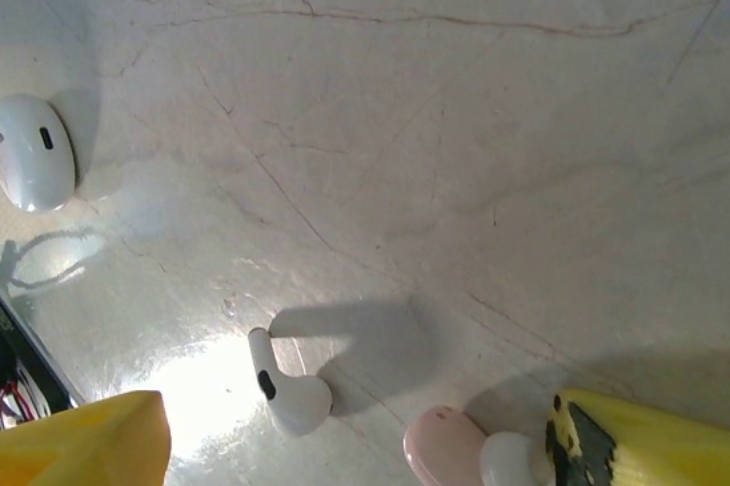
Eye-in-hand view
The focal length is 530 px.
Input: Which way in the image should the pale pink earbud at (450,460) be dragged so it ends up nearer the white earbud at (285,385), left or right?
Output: left
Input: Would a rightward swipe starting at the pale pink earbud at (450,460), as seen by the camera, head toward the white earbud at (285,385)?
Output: no
